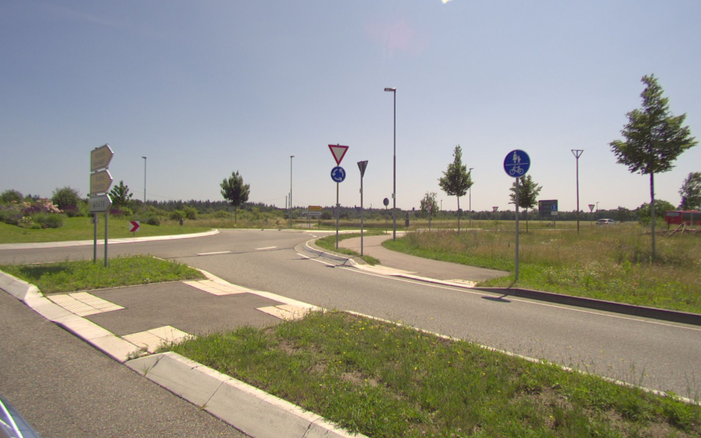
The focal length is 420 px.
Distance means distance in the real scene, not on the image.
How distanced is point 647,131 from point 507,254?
5.25m

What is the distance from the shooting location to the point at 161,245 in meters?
18.4

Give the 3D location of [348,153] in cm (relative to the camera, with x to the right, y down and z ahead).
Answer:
(-7, -236, 1543)

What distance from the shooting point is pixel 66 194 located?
25.5 meters

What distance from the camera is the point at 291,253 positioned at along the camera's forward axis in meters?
15.9

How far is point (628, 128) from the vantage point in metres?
13.4

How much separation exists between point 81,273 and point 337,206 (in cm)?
3929

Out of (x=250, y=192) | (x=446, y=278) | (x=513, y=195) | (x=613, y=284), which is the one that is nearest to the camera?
(x=613, y=284)

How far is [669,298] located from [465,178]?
1724 cm

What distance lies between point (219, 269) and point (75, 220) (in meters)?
18.1

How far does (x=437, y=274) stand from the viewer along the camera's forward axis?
10.8 metres

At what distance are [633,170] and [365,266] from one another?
836cm

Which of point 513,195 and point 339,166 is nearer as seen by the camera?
point 339,166

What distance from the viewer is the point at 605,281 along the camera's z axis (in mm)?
8817

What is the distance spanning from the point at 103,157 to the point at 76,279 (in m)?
2.72

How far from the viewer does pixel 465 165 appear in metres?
24.7

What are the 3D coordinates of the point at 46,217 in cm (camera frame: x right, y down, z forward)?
(-1545, -8, 2071)

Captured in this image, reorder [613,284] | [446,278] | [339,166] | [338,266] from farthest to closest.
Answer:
[339,166] > [338,266] > [446,278] > [613,284]

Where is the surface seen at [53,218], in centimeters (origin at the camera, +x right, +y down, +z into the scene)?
(-1498, -1, 2055)

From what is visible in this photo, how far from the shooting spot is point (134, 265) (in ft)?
32.6

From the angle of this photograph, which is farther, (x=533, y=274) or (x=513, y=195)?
(x=513, y=195)

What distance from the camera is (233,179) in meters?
52.1

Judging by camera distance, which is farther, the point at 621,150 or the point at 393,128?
the point at 393,128
